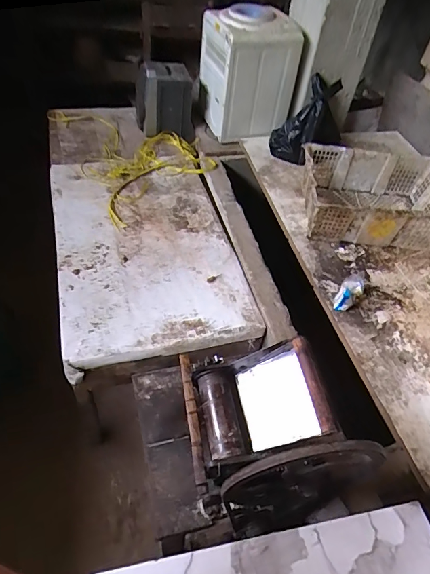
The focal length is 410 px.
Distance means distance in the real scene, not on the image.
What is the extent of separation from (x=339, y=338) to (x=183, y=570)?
710mm

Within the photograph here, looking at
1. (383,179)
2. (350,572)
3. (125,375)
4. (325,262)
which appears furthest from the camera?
(383,179)

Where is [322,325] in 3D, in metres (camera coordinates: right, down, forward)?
(0.300, 0.107, 1.132)

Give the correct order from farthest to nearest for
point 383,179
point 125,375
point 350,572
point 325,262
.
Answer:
1. point 383,179
2. point 325,262
3. point 125,375
4. point 350,572

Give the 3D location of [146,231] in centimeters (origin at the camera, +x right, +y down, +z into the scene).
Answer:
(-23.1, -18.6, 136.1)

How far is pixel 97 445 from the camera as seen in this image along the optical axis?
1443mm

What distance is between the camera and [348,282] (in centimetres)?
116.9

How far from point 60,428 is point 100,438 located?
0.469 feet

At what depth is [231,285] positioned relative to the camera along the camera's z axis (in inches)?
48.42

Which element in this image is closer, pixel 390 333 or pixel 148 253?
pixel 390 333

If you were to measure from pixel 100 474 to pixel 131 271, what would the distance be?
0.718 m

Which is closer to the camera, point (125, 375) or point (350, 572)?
point (350, 572)

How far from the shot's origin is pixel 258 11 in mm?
1568

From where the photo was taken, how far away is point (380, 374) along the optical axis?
3.365 feet

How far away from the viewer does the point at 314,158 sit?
4.794ft

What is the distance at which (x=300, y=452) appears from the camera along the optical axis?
0.538m

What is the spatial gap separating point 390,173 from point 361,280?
55.1 cm

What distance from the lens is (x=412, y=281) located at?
49.32 inches

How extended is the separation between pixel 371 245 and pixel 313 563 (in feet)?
3.330

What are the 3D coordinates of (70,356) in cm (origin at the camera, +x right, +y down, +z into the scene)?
(-36.1, 17.3, 101.1)

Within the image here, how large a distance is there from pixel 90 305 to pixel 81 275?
0.117 m

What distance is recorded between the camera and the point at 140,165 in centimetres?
160.2
